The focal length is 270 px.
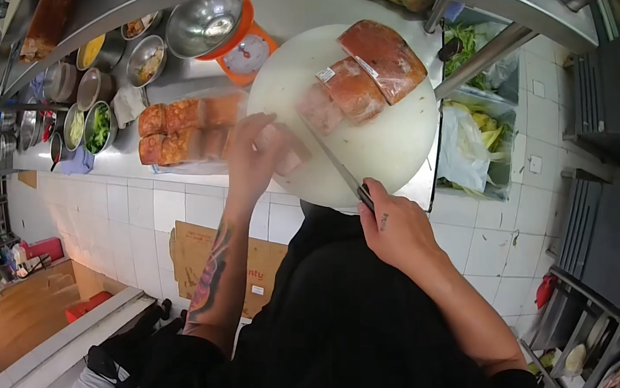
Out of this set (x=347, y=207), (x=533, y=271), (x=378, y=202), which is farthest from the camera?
(x=533, y=271)

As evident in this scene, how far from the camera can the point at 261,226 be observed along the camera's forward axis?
150.2 centimetres

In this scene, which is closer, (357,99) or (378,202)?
(378,202)

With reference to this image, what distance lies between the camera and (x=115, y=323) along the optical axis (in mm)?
1205

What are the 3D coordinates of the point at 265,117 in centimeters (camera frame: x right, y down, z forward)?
(-7.7, -13.2, 45.0)

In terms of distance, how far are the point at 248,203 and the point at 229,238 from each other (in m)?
0.065

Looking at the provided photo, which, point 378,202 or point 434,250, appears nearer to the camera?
point 434,250

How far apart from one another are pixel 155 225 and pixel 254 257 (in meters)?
0.766

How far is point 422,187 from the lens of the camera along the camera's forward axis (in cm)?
57.1

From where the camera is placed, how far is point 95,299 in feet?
4.453

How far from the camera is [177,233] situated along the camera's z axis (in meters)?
1.594

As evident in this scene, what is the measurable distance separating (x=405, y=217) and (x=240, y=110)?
1.324ft

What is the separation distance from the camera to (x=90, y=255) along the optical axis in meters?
1.674

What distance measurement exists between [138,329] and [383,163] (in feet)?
5.510

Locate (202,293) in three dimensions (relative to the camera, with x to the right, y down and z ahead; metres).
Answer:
(-0.181, 0.163, 0.400)

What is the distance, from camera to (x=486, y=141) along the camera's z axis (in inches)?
29.13

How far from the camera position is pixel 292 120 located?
0.504 m

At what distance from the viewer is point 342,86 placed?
1.373 ft

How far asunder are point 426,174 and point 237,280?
0.450 metres

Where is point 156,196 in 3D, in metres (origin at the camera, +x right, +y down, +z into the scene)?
(-1.031, -0.001, 1.592)

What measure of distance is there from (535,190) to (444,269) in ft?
4.934

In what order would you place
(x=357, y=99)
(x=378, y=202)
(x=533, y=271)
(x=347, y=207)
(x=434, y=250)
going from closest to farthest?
(x=434, y=250) → (x=378, y=202) → (x=357, y=99) → (x=347, y=207) → (x=533, y=271)

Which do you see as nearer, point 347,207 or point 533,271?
point 347,207
